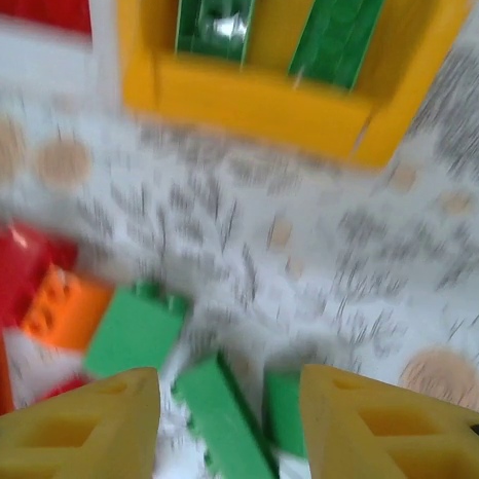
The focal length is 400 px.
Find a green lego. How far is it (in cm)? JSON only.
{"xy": [136, 335], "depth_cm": 16.8}
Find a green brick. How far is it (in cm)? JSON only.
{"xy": [282, 421], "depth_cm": 17.0}
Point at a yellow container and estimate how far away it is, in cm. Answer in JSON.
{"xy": [358, 129], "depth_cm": 16.5}
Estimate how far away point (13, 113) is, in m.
0.215
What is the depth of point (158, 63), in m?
0.164
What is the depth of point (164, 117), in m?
0.178
